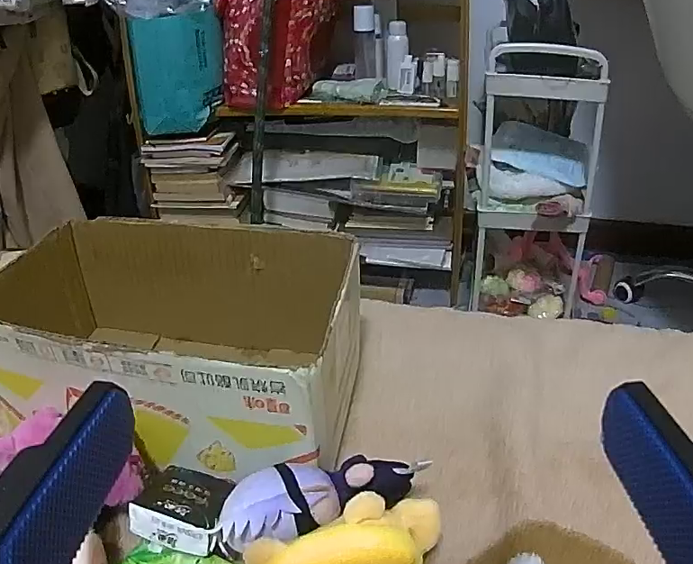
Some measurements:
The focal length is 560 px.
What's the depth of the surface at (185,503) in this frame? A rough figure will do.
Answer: 286 mm
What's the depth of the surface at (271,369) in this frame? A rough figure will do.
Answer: 272 mm
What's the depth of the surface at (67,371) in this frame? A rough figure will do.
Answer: 305 mm
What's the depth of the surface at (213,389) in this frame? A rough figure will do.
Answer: 286 mm
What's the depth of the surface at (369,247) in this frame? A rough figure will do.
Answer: 1184 mm
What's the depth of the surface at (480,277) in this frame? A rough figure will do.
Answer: 1023 mm
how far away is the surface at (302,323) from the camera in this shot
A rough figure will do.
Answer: 429 mm
